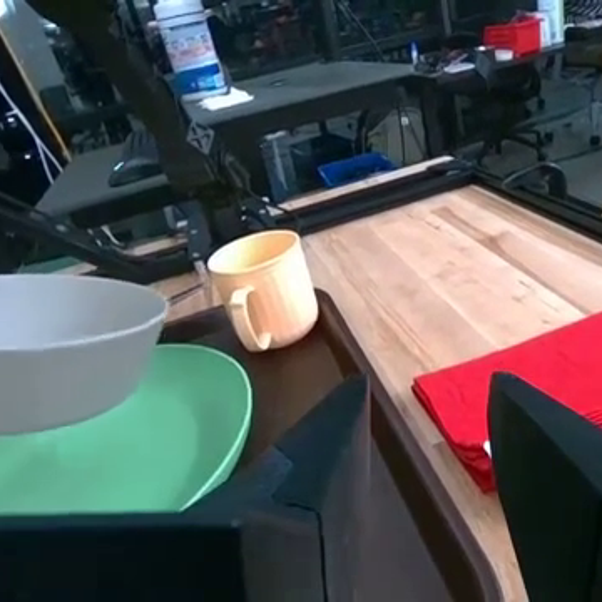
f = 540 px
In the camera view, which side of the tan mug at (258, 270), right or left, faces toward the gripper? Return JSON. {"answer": "right"}
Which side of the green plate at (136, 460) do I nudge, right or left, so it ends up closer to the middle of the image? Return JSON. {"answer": "left"}
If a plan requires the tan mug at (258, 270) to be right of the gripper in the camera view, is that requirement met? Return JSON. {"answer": "no"}
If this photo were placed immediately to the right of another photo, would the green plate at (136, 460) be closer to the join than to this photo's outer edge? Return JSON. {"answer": "yes"}
